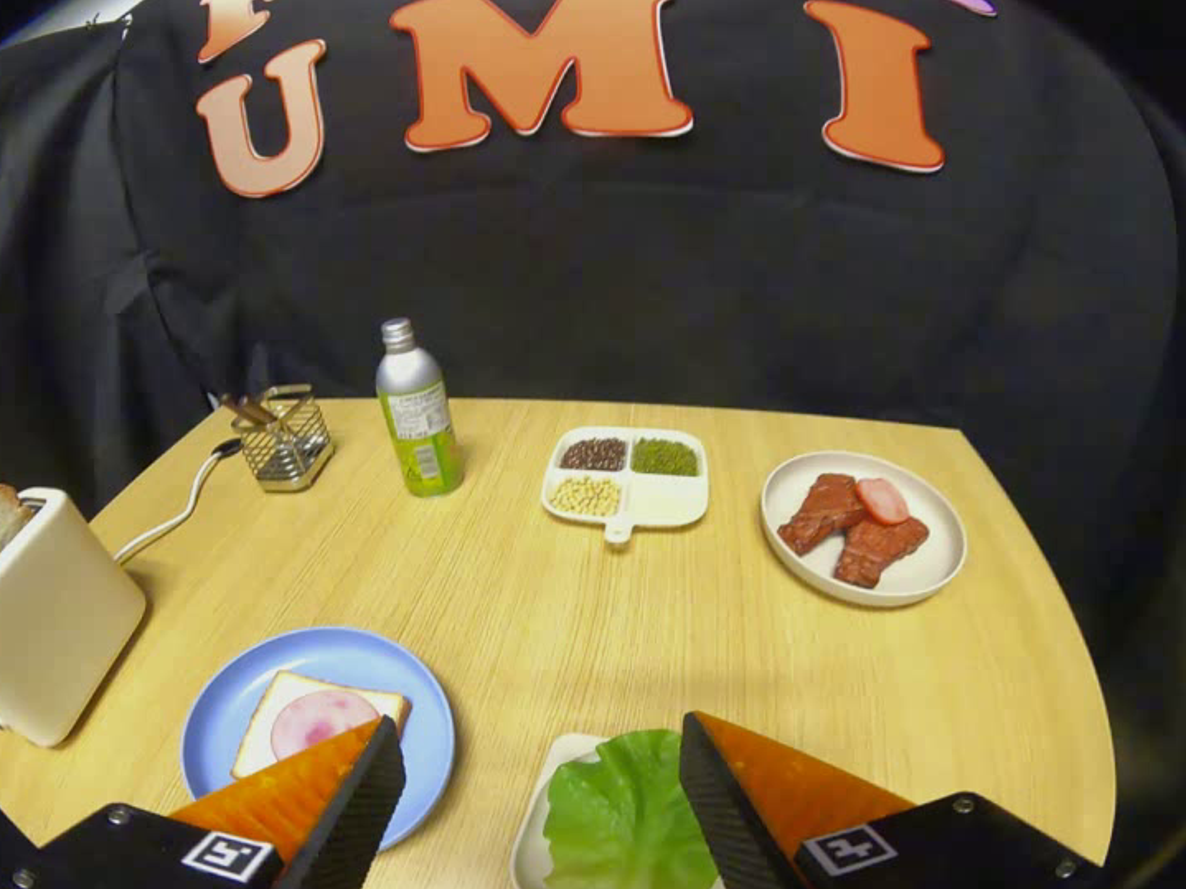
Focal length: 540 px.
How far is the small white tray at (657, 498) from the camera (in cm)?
54.3
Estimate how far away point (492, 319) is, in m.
0.743
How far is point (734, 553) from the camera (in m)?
0.460
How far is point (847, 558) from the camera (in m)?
0.413
